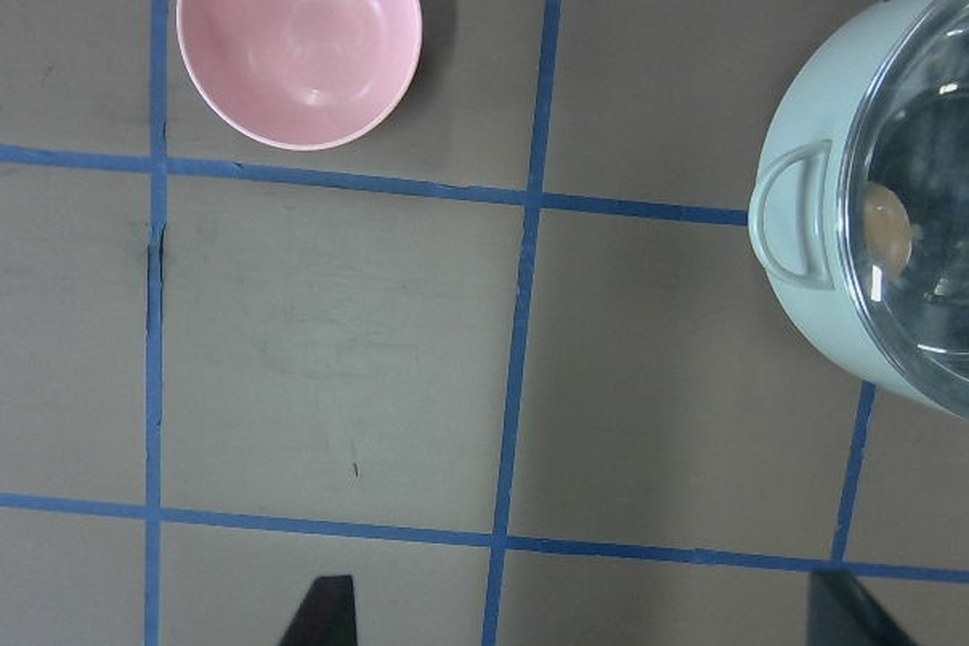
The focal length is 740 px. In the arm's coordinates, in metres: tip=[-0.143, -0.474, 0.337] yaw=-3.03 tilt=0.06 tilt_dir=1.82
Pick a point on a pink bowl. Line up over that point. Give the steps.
Pink bowl: pixel (297, 24)
Going straight down, the gripper lands at: (532, 328)
Offset right in the image ≈ -0.143 m
Offset up in the image ≈ 0.191 m
Image right, in the arm's axes = (cos(yaw), sin(yaw)) = (cos(-3.03), sin(-3.03)) = (-0.994, -0.111)
Image up, in the arm's axes = (-sin(yaw), cos(yaw)) = (0.111, -0.994)
Move = offset right × image right + offset up × image up = -0.143 × (-0.994, -0.111) + 0.191 × (0.111, -0.994) = (0.163, -0.174) m
Target = tip + move = (-0.143, -0.474) + (0.163, -0.174) = (0.020, -0.648) m
Distance to move = √(0.163² + (-0.174)²) = 0.238 m
Lined up to begin with (within 0.02 m)? 0.238 ≥ 0.02, so no
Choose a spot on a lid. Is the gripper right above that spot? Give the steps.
Lid: pixel (932, 212)
Going straight down, the gripper lands at: (532, 328)
Offset right in the image ≈ 0.241 m
Offset up in the image ≈ 0.075 m
Image right, in the arm's axes = (cos(yaw), sin(yaw)) = (cos(-3.03), sin(-3.03)) = (-0.994, -0.111)
Image up, in the arm's axes = (-sin(yaw), cos(yaw)) = (0.111, -0.994)
Move = offset right × image right + offset up × image up = 0.241 × (-0.994, -0.111) + 0.075 × (0.111, -0.994) = (-0.231, -0.101) m
Target = tip + move = (-0.143, -0.474) + (-0.231, -0.101) = (-0.374, -0.575) m
Distance to move = √((-0.231)² + (-0.101)²) = 0.252 m
Lined up (within 0.02 m)? 0.252 ≥ 0.02, so no
